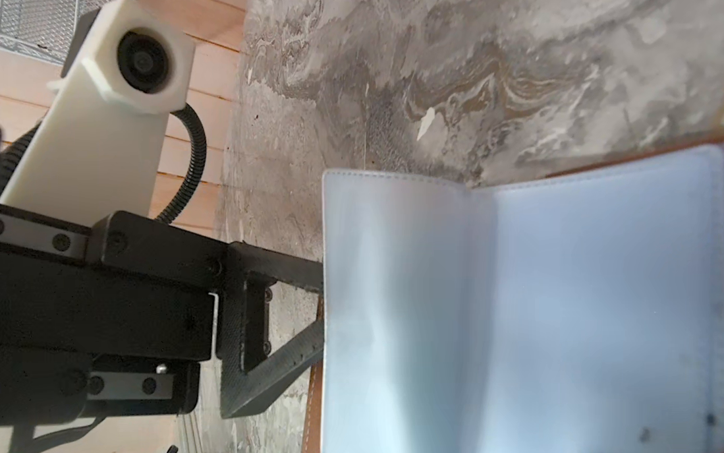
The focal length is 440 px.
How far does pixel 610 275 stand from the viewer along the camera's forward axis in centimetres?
9.4

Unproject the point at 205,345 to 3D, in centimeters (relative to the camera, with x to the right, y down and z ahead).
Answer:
(-6.5, 4.6, 17.7)

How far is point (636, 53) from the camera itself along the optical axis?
10.6 centimetres

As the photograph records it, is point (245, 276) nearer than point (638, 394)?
No

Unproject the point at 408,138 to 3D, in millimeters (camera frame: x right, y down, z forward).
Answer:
(18, -34, 188)

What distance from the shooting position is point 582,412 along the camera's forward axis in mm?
95

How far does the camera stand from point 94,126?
0.16 m

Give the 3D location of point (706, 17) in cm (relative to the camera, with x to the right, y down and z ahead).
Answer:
(6.9, -3.9, 9.4)

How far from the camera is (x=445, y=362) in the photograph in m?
0.12

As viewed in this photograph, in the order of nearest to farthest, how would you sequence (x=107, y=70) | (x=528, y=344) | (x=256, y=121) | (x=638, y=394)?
(x=638, y=394) < (x=528, y=344) < (x=107, y=70) < (x=256, y=121)

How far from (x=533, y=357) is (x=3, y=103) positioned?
68.5 centimetres

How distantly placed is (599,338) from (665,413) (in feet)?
0.05

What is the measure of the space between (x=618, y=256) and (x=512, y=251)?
28 millimetres

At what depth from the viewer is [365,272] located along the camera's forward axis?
12.9cm

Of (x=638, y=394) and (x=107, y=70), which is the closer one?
(x=638, y=394)

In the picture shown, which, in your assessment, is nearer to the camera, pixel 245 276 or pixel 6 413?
pixel 6 413

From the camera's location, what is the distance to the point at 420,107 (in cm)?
18.2

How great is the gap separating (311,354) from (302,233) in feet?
0.48

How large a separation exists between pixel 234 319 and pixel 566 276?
12.5cm

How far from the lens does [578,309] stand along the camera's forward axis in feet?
0.32

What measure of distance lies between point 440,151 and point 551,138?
0.162 ft

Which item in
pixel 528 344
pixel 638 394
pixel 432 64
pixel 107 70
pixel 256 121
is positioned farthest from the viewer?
pixel 256 121

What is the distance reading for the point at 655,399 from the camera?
83mm
